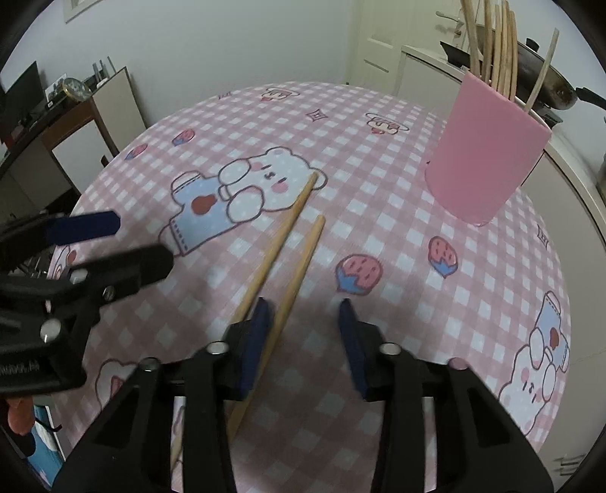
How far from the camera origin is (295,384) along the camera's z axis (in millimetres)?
104

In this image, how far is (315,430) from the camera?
0.296 ft

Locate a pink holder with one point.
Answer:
(484,159)

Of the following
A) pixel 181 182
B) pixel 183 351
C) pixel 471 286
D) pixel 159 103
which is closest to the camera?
pixel 183 351

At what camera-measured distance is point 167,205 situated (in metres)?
0.163

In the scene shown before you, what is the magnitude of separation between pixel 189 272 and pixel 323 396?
0.106 meters

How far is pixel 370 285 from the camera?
0.132 m

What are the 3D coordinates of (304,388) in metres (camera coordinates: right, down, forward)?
(0.001, 0.070, 0.102)

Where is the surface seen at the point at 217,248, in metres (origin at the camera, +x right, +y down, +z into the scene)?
(-0.053, 0.000, 0.144)

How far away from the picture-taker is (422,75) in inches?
14.19

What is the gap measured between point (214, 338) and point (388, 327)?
0.096 m

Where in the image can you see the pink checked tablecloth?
[378,125]

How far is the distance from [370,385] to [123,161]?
12.03 inches

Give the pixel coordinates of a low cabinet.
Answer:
(87, 125)

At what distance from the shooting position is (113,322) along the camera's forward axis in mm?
113

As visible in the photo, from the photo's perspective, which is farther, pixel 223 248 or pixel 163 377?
pixel 223 248

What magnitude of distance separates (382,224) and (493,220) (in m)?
0.123

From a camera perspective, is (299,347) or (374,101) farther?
(374,101)

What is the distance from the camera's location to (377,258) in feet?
0.465

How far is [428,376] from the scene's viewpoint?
6.4cm
